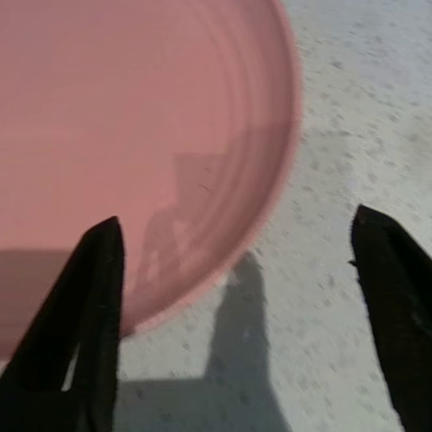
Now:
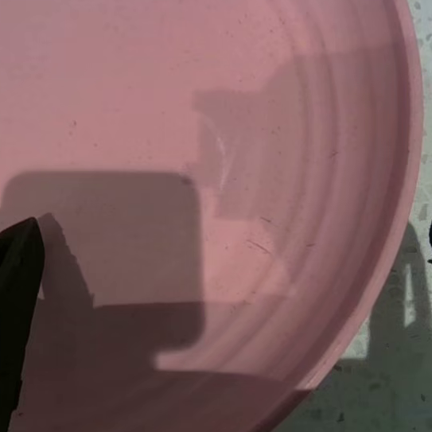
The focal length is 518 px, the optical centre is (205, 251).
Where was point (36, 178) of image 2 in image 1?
[56, 148]
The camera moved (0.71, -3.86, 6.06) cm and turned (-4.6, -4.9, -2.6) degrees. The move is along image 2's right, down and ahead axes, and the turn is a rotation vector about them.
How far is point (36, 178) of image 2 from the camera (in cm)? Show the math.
Same point in image 1: (56, 148)
Lens distortion: small
With the camera's turn undone = (56, 148) rotated by (4.6, 4.9, 2.6) degrees = (106, 101)
Parallax in y = 101 − 178 = -77 px
Pixels from centre = 101 − 251 = -150 px
Depth = (focal length × move down − pixels from centre × move ahead) ÷ parallax = (518 × (-3.86) − (-150) × 6.06) ÷ (-77) = (-1999.48 − (-909)) ÷ (-77) = -1090.48 ÷ (-77) = 14.2 cm
